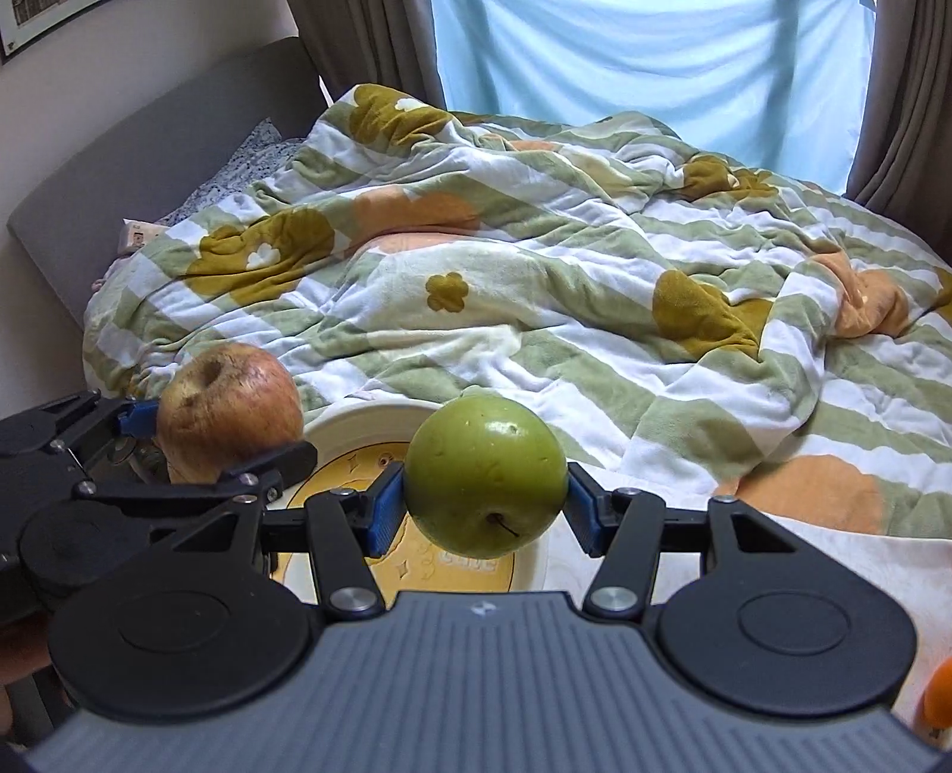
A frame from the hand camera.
Which is nearest the camera out of the brown apple @ column 229, row 406 and the green apple @ column 484, row 465? Reply in plain English.

The green apple is the nearer one.

To pick up the green apple @ column 484, row 465, how wide is it across? Reply in plain English.

roughly 1.8 inches

Estimate how far the green apple @ column 484, row 465 lies from the brown apple @ column 229, row 406 in the physical scene. Reply in plain English.

Around 4.3 inches, point to point.

